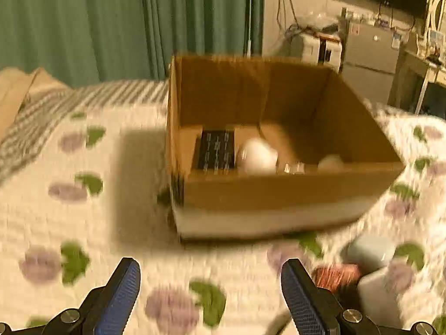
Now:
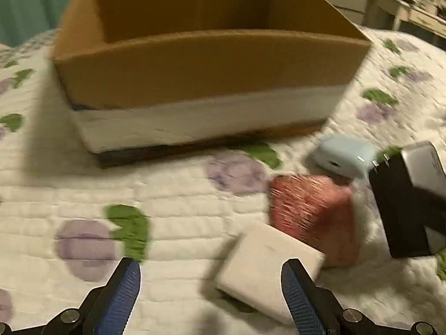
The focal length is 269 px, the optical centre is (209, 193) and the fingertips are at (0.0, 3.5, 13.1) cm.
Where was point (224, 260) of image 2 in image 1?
[277, 327]
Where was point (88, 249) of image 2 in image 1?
[174, 312]
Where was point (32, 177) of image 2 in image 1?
[121, 245]
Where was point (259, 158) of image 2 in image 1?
[307, 248]
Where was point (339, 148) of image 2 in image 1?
[367, 245]
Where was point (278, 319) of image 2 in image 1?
out of view
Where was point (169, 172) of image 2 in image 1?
[240, 256]
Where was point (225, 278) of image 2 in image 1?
out of view
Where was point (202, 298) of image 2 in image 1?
out of view
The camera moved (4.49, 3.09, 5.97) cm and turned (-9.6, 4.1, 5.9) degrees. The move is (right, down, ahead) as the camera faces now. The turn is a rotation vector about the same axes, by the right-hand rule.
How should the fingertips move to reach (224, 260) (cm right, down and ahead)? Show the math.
Same point in image 1: (277, 327)
Lens distortion: too large to triangulate
Estimated depth ≈ 17.4 cm
Right of the camera = (x - centre x) × depth / focal length = (224 - 209) × 17.4 / 269 = 1.0 cm
Down from the camera = (y - centre y) × depth / focal length = (260 - 193) × 17.4 / 269 = 4.3 cm
Offset = (right, down, depth) - fingertips = (1.0, 4.3, 17.4) - (0.0, 3.5, 13.1) = (1.0, 0.8, 4.3) cm
Is that point where the fingertips would close? no
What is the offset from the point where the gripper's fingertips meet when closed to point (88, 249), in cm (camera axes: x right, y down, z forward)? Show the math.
Same point in image 1: (174, 312)
Lens distortion: too large to triangulate
Estimated depth ≈ 16.6 cm
Right of the camera ≈ -8.2 cm
Down from the camera ≈ 3.7 cm
Offset = (right, down, depth) - fingertips = (-8.2, 3.7, 16.6) - (0.0, 3.5, 13.1) = (-8.2, 0.2, 3.5) cm
Is that point where the fingertips would close? no
